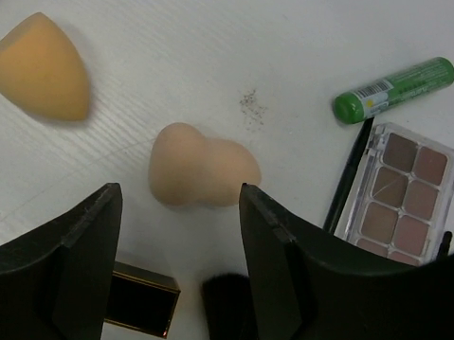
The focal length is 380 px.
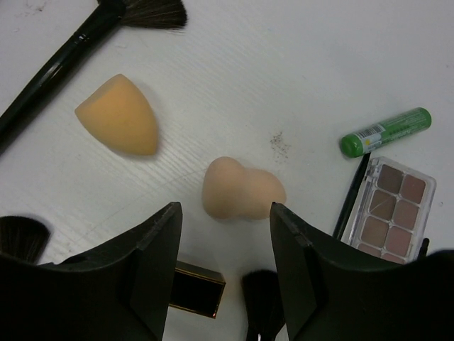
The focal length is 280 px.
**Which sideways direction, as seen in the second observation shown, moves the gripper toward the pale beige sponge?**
left

